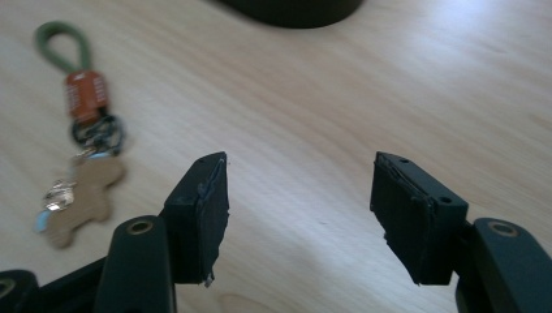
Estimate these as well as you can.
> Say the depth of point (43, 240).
161 millimetres
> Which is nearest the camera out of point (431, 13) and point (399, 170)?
point (399, 170)
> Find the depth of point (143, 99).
203 millimetres
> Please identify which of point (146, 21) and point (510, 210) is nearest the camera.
point (510, 210)
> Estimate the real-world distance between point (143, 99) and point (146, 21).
79 millimetres
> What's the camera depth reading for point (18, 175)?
176 millimetres
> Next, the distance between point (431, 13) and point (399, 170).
238 millimetres
